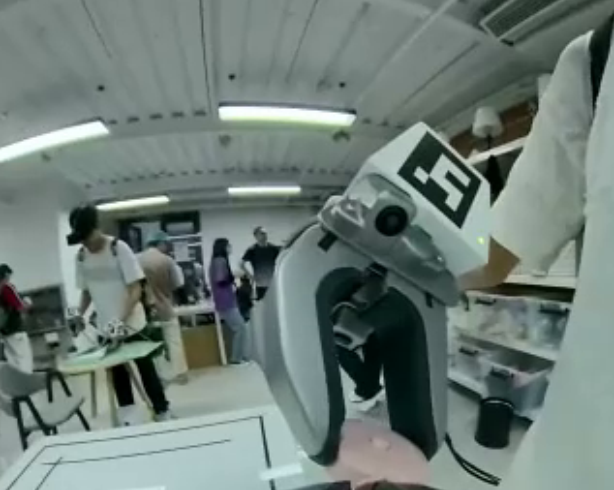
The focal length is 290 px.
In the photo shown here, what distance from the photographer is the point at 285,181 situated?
5.33 m

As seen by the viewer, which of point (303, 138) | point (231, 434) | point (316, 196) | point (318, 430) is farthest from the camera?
point (316, 196)

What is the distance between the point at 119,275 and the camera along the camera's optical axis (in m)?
1.83

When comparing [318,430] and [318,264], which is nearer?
[318,430]

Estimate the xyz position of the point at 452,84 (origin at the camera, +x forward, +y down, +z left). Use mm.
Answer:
(2697, -1674, -1333)

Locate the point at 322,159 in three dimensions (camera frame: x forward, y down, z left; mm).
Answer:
(4908, -1379, -228)

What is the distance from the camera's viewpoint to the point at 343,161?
4.96m

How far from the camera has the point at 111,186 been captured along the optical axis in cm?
483.0

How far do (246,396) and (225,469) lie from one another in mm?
2456

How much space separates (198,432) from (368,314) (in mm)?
528

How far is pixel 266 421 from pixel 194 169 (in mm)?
5065

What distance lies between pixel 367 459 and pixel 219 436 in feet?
1.68

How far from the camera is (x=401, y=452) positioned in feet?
0.33

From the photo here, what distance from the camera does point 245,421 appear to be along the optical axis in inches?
20.91

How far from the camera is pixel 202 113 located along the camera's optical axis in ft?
10.82

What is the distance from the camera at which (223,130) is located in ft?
11.22

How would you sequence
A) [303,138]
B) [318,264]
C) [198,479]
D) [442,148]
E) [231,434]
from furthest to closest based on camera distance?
[303,138] → [231,434] → [198,479] → [442,148] → [318,264]

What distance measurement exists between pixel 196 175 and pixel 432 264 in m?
5.47

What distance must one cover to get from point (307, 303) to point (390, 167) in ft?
0.30

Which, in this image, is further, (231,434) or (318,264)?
(231,434)

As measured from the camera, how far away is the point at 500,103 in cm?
258.4

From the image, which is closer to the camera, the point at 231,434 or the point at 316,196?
the point at 231,434

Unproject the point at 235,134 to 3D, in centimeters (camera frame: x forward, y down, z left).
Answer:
(376.5, -137.5, 88.5)
